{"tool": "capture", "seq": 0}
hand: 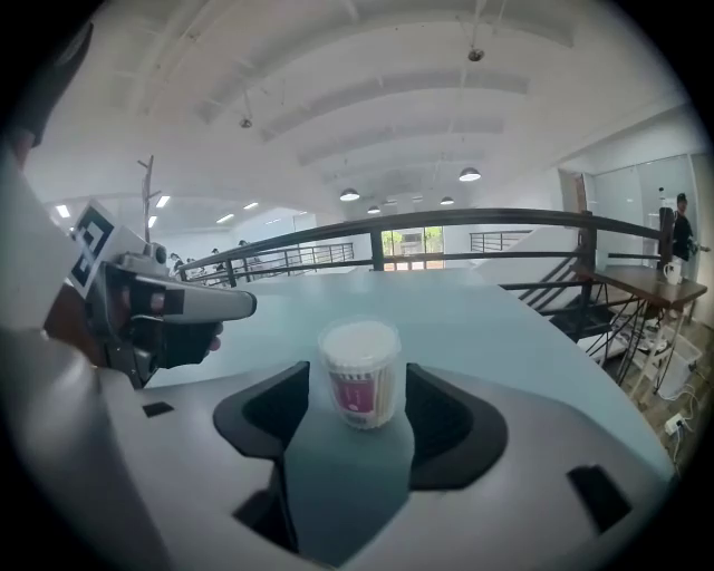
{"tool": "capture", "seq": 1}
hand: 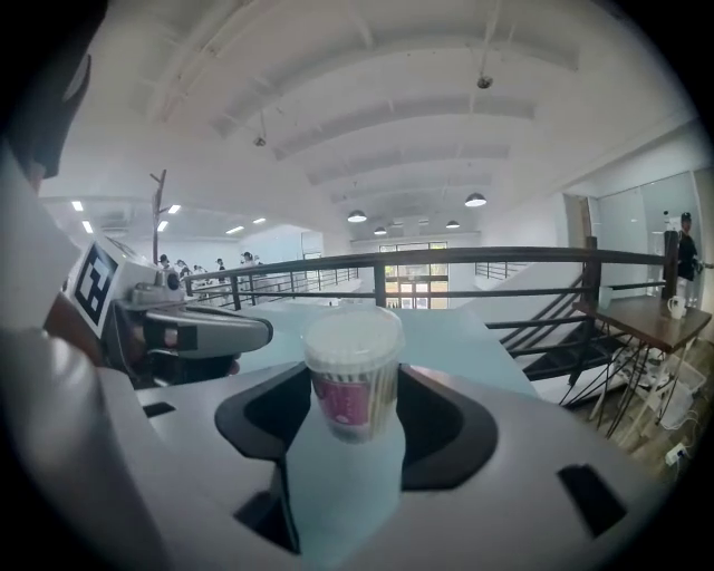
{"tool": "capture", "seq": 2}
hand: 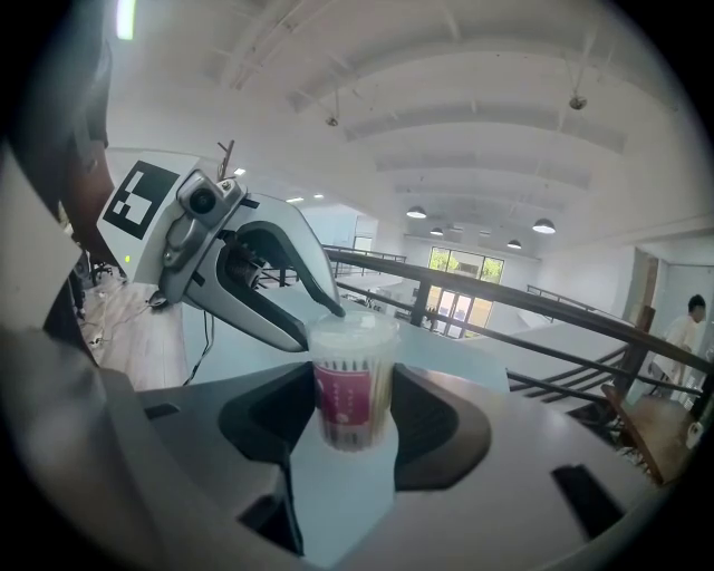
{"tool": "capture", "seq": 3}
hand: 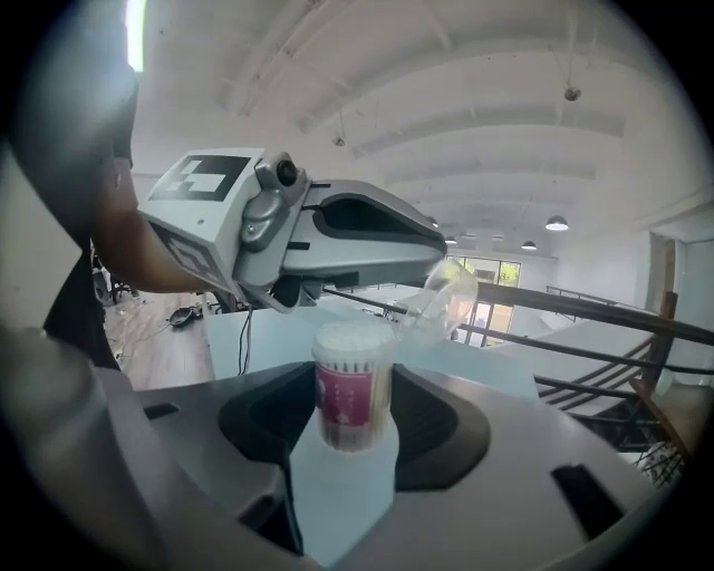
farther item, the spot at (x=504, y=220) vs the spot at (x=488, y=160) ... the spot at (x=504, y=220)
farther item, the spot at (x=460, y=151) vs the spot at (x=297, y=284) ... the spot at (x=460, y=151)
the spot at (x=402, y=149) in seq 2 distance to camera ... 353 cm
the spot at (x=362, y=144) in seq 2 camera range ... 364 cm
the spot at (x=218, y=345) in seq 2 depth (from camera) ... 43 cm
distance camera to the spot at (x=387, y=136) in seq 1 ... 305 cm
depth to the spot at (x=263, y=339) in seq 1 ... 13 cm
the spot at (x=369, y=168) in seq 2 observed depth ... 443 cm
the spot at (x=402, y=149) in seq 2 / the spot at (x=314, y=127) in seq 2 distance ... 218 cm
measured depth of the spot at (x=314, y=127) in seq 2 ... 290 cm
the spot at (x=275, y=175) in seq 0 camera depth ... 383 cm
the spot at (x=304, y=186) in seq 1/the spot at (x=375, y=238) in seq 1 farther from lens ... the spot at (x=375, y=238) in seq 1
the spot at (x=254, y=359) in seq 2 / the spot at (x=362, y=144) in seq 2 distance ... 496 cm
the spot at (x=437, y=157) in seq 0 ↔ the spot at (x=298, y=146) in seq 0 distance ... 409 cm
